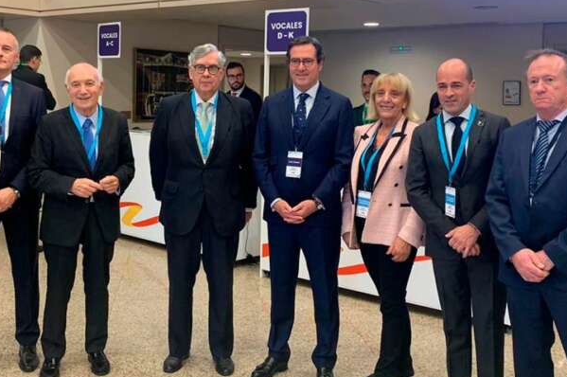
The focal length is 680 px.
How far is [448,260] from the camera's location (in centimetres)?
310

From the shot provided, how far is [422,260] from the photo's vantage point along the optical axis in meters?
4.81

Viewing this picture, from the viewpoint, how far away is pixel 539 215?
8.86 ft

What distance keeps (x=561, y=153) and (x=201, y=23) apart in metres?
6.77

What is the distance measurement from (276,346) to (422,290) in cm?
154

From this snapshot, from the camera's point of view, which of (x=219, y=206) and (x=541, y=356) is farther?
(x=219, y=206)

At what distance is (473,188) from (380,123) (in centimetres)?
64

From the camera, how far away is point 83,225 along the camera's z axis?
347 cm

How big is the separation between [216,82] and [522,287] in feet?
5.71

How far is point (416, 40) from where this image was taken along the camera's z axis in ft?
30.0

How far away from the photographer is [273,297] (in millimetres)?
3624

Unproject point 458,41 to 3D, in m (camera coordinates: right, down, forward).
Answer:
(2.24, -1.90, 8.79)

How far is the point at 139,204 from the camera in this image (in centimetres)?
667

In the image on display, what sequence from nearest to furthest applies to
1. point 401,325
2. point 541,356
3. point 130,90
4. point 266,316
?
1. point 541,356
2. point 401,325
3. point 266,316
4. point 130,90

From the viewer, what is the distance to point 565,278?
2.67 m

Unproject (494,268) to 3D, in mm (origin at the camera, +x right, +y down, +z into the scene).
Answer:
(906, 340, 3037)

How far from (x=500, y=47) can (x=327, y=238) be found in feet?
19.7

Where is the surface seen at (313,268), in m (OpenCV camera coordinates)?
(0.15, 0.40, 3.47)

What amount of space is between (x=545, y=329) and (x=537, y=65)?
1.05m

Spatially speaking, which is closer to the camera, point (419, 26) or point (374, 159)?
point (374, 159)

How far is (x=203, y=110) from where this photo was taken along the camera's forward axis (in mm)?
3533

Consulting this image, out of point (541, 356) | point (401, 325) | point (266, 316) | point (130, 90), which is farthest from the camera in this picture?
point (130, 90)

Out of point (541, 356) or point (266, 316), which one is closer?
point (541, 356)
